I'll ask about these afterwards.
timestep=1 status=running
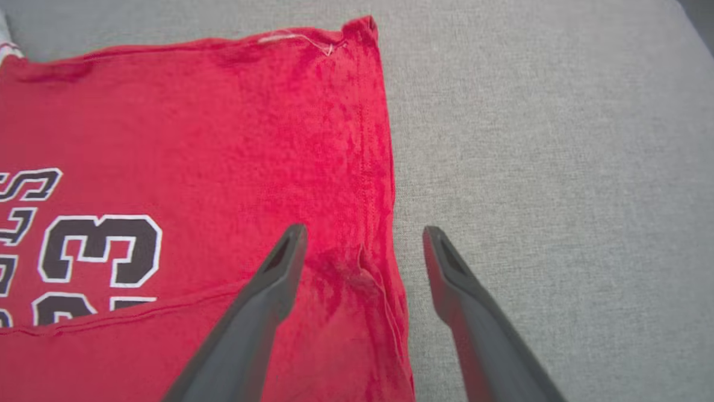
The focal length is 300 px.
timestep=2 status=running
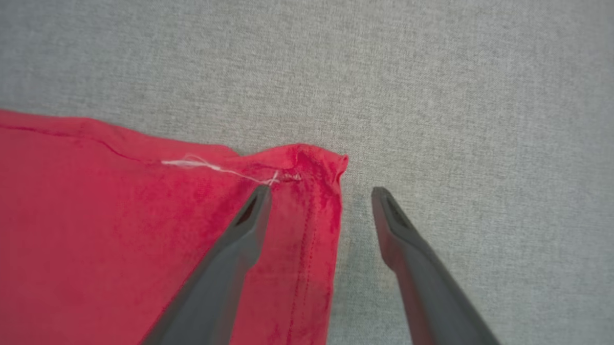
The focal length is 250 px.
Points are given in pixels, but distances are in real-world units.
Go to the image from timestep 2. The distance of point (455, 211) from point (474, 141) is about 4.1 centimetres.
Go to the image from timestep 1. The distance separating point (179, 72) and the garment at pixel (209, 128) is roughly 5.5 centimetres.
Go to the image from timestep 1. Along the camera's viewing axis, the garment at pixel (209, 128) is 19.6 centimetres out.
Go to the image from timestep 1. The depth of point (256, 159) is 18.8 centimetres.
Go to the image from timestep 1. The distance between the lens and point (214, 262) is 17.0 centimetres.
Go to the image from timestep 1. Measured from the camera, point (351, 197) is 17.8 centimetres away.
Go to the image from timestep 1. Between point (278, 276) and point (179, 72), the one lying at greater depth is point (179, 72).
